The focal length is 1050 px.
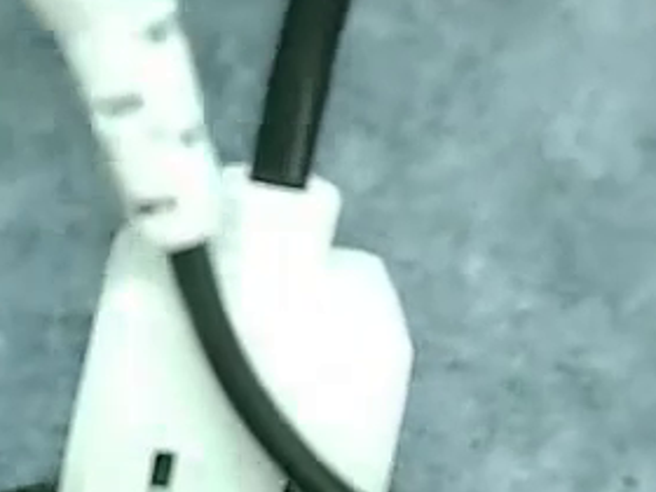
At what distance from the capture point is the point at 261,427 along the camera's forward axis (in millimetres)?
99

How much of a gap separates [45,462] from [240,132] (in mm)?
52

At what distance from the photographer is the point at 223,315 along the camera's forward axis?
9.8cm

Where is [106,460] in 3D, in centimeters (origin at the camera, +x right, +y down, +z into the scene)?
(-2.2, 2.1, 10.2)

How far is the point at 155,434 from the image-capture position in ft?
0.34

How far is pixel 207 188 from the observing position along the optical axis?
0.327 feet

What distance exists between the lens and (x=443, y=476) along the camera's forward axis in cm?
14.9

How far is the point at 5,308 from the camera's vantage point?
5.18 inches

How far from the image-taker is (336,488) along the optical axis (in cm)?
10.2

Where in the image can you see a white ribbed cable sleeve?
(99, 10)

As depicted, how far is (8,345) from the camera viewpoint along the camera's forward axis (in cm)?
13.3

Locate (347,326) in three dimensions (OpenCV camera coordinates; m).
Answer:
(0.002, 0.008, 0.104)

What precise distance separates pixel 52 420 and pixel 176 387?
0.143 ft

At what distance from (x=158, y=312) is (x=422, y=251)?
0.05 meters
